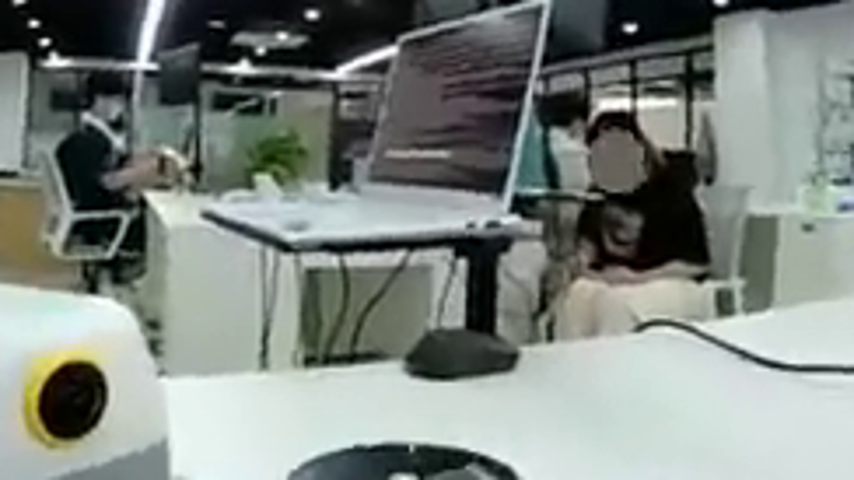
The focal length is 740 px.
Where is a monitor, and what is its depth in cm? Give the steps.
Position in the image: (460, 85)
Edge pixels: (441, 188), (471, 19)
Size in pixels = sqrt((471 - 441)**2 + (188 - 19)**2) = 172 px
Physical size ~ 21.4 cm
Depth = focal length * physical size / size in pixels = 740 * 21.4 / 172 = 92.1 cm
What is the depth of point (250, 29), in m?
5.83
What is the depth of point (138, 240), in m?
3.43
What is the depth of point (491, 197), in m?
0.77
